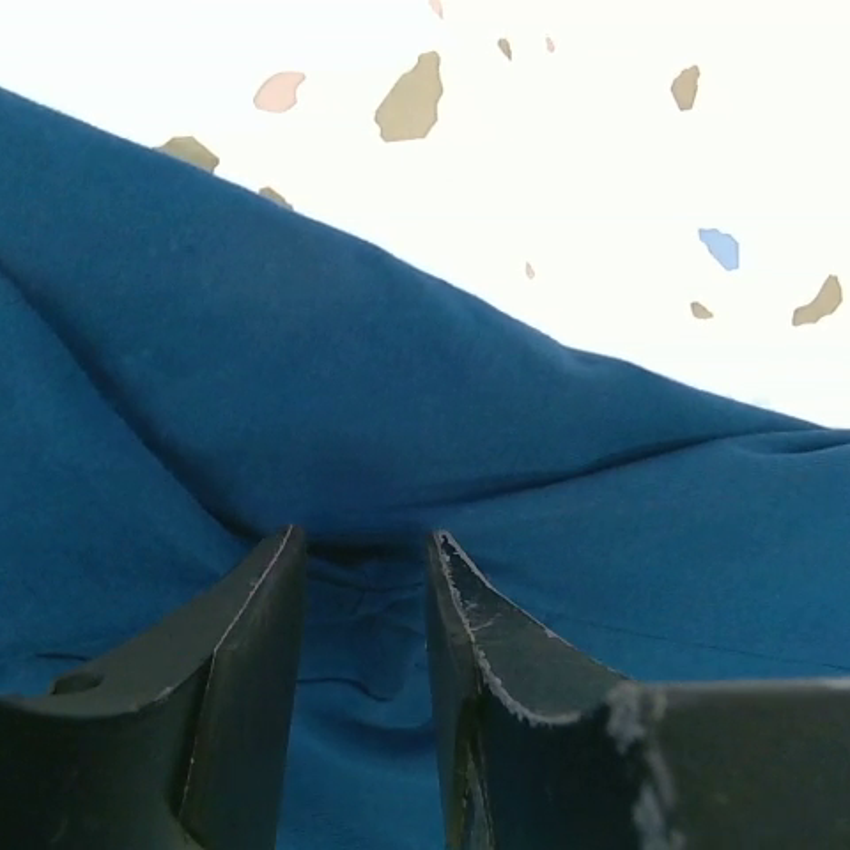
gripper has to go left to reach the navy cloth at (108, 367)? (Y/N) Y
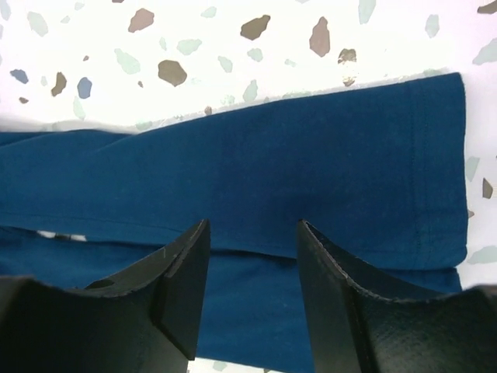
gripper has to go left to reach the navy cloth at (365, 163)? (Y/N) N
